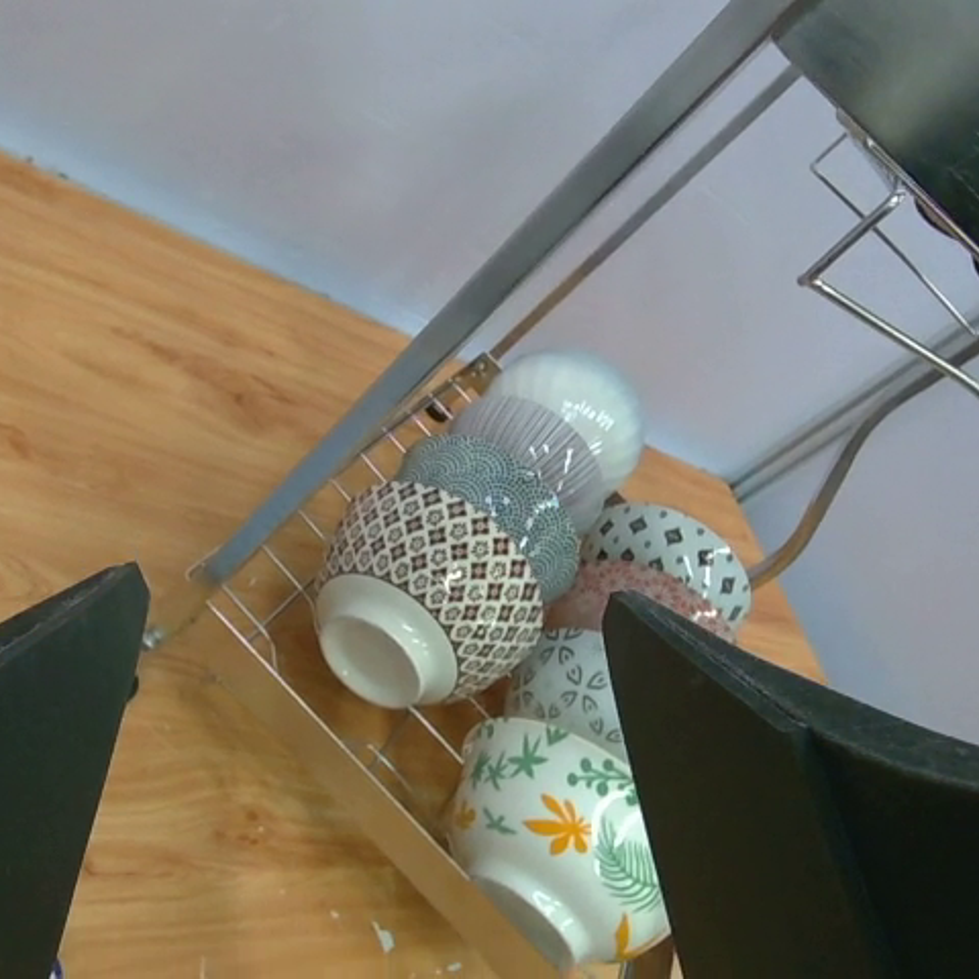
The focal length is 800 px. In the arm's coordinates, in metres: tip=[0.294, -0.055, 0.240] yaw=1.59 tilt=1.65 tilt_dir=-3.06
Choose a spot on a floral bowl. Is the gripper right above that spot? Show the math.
Floral bowl: pixel (557, 827)
Where the gripper would land: (15, 924)
Offset right in the picture ~ 0.162 m
Offset up in the picture ~ 0.039 m
Picture right, in the arm's axes = (cos(yaw), sin(yaw)) = (cos(1.59), sin(1.59)) = (-0.019, 1.000)
Picture up, in the arm's axes = (-sin(yaw), cos(yaw)) = (-1.000, -0.019)
Move = offset right * picture right + offset up * picture up = 0.162 * (-0.019, 1.000) + 0.039 * (-1.000, -0.019) = (-0.042, 0.161) m
New position = tip + move = (0.294, -0.055) + (-0.042, 0.161) = (0.252, 0.106) m
Length of the move = sqrt((-0.042)**2 + 0.161**2) = 0.166 m
Lined up (within 0.02 m)? 0.166 >= 0.02, so no
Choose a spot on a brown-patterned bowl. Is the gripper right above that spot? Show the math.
Brown-patterned bowl: pixel (435, 592)
Where the gripper would land: (15, 924)
Offset right in the picture ~ 0.100 m
Offset up in the picture ~ 0.120 m
Picture right, in the arm's axes = (cos(yaw), sin(yaw)) = (cos(1.59), sin(1.59)) = (-0.019, 1.000)
Picture up, in the arm's axes = (-sin(yaw), cos(yaw)) = (-1.000, -0.019)
Move = offset right * picture right + offset up * picture up = 0.100 * (-0.019, 1.000) + 0.120 * (-1.000, -0.019) = (-0.122, 0.098) m
New position = tip + move = (0.294, -0.055) + (-0.122, 0.098) = (0.172, 0.043) m
Length of the move = sqrt((-0.122)**2 + 0.098**2) = 0.156 m
Lined up (within 0.02 m)? 0.156 >= 0.02, so no
